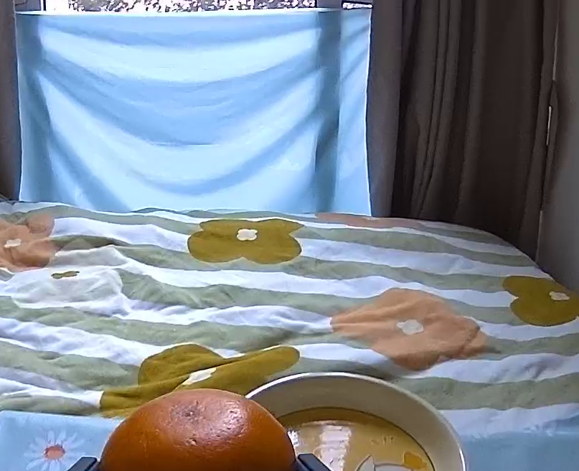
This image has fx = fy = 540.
Please compute the straight-line distance between the bowl seen at (435, 426) and the surface at (359, 234). (Unit: centimetres) No need to be exact. around 93cm
Please compute the straight-line distance between the surface at (181, 273) and the surface at (351, 406). (Unit: centimetres) No need to be exact. around 71cm
Please compute the straight-line distance between the surface at (85, 194) and the surface at (386, 368). (Unit: centimetres) No need to be exact. around 124cm
